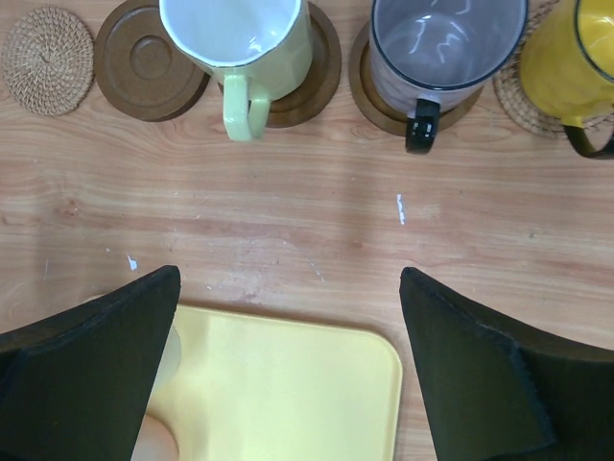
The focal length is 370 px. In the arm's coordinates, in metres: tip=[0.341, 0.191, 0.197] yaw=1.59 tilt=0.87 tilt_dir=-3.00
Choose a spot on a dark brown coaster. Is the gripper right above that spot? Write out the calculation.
Dark brown coaster: at (146, 77)
Where the gripper would land: (324, 248)
Offset right in the image ~ -0.161 m
Offset up in the image ~ 0.153 m
Image right, in the arm's axes = (cos(yaw), sin(yaw)) = (cos(1.59), sin(1.59)) = (-0.019, 1.000)
Image up, in the arm's axes = (-sin(yaw), cos(yaw)) = (-1.000, -0.019)
Move = offset right * image right + offset up * image up = -0.161 * (-0.019, 1.000) + 0.153 * (-1.000, -0.019) = (-0.150, -0.164) m
Goal = tip + move = (0.341, 0.191) + (-0.150, -0.164) = (0.191, 0.027) m
Distance to move = sqrt((-0.150)**2 + (-0.164)**2) = 0.222 m
Lined up (within 0.02 m)? 0.222 >= 0.02, so no
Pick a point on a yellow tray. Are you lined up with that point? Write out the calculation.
Yellow tray: at (263, 389)
Where the gripper would land: (324, 248)
Offset right in the image ~ -0.055 m
Offset up in the image ~ -0.129 m
Image right, in the arm's axes = (cos(yaw), sin(yaw)) = (cos(1.59), sin(1.59)) = (-0.019, 1.000)
Image up, in the arm's axes = (-sin(yaw), cos(yaw)) = (-1.000, -0.019)
Move = offset right * image right + offset up * image up = -0.055 * (-0.019, 1.000) + (-0.129) * (-1.000, -0.019) = (0.130, -0.053) m
Goal = tip + move = (0.341, 0.191) + (0.130, -0.053) = (0.471, 0.138) m
Distance to move = sqrt(0.130**2 + (-0.053)**2) = 0.140 m
Lined up (within 0.02 m)? 0.140 >= 0.02, so no
